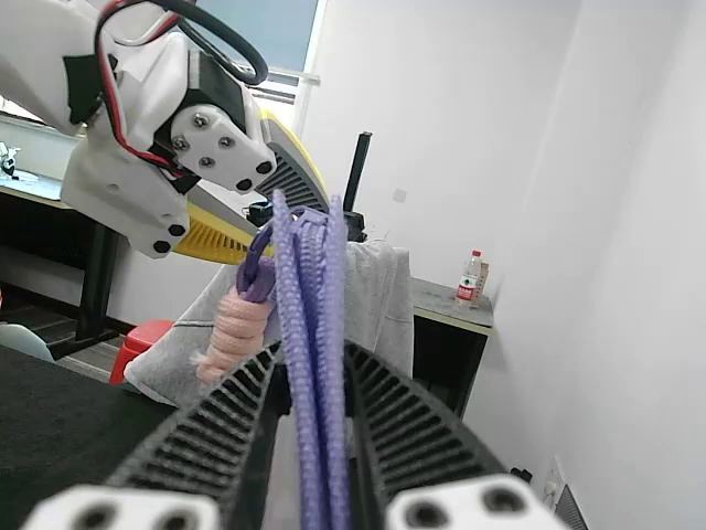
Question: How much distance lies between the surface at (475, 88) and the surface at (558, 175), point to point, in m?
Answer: Approximately 0.46 metres

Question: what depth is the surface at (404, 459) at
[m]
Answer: Approximately 0.09 metres

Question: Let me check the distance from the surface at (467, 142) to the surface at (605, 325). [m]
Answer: Approximately 0.89 metres

